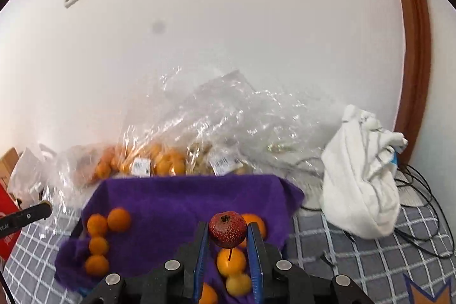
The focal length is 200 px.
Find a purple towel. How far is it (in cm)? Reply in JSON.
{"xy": [166, 208], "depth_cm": 31.2}
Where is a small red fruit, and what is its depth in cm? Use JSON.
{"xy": [228, 226], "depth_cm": 11.3}
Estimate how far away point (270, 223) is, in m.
0.24
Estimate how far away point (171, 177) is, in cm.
32.1
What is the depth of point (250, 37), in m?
0.31
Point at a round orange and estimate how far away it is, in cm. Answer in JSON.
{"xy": [233, 266], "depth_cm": 20.2}
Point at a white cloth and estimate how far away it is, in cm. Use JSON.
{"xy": [360, 193], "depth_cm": 20.5}
